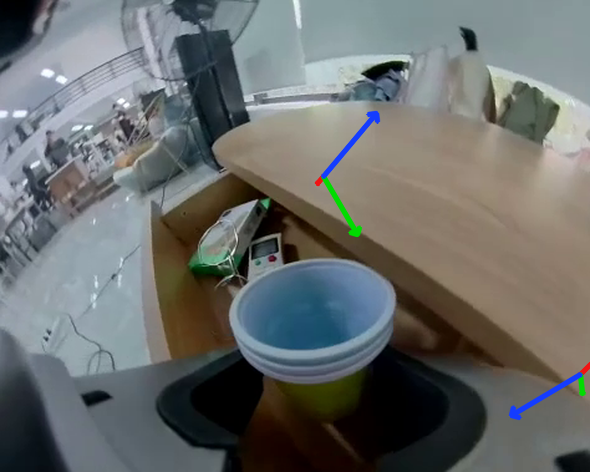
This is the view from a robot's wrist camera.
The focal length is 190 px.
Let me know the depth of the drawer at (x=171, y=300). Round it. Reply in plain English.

Depth: 12 cm.

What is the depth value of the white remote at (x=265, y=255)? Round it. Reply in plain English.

Approximately 20 cm.

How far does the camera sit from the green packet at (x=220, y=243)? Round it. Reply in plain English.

22 cm, roughly.

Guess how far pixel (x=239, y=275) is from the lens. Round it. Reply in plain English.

Pixel (x=239, y=275) sits about 20 cm away.

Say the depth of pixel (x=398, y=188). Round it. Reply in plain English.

9 cm or so.

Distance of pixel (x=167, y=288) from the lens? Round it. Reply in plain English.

I'd say 13 cm.

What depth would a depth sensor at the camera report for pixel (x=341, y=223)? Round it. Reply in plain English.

Close to 8 cm.

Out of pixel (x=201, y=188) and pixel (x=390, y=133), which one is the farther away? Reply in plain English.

It would be pixel (x=201, y=188).

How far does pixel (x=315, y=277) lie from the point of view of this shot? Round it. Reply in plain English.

9 cm, roughly.

